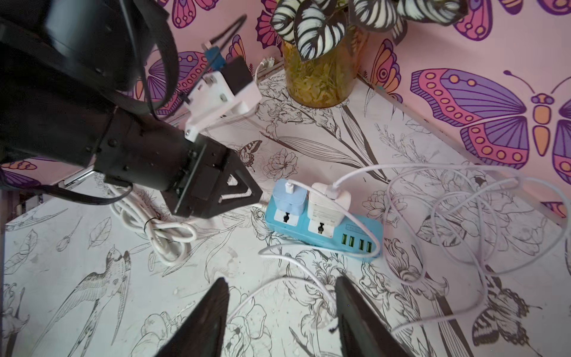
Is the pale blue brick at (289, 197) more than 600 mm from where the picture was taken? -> No.
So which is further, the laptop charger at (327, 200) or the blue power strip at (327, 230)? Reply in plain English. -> The blue power strip is further.
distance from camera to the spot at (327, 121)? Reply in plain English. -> Roughly 393 mm.
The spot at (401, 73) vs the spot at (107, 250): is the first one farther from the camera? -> Yes.
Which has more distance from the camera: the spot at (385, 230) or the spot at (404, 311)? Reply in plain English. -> The spot at (385, 230) is the more distant one.
